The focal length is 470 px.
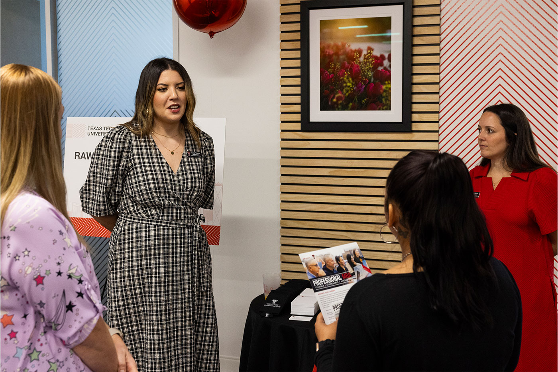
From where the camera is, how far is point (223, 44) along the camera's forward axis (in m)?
3.64

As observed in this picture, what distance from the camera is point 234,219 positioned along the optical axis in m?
3.71

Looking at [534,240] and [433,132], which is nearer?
[534,240]

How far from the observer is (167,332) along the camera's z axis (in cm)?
248

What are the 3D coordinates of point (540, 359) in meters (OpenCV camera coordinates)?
(1.36, 0.90, 2.45)

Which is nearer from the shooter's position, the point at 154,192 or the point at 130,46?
the point at 154,192

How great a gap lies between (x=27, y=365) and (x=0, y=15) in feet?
12.4

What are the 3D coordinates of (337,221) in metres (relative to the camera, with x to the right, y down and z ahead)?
(0.43, 0.26, 3.49)

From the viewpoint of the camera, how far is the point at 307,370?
2371 mm

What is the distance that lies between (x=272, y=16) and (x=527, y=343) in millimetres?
2705

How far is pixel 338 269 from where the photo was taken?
1397 millimetres

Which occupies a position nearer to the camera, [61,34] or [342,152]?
[342,152]

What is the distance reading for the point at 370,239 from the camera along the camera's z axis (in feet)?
11.2

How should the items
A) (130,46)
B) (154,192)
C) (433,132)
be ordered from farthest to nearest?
1. (130,46)
2. (433,132)
3. (154,192)

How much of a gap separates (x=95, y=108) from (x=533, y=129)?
346 cm

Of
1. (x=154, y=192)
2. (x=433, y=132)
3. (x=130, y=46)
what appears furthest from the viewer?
(x=130, y=46)

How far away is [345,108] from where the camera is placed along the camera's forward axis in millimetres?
3389

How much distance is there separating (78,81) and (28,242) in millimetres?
3457

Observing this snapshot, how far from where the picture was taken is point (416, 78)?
3.25m

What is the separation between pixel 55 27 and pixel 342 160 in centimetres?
281

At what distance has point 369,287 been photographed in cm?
113

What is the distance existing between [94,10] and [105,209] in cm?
239

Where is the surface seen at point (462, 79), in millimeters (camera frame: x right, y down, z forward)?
(1241, -717, 3180)
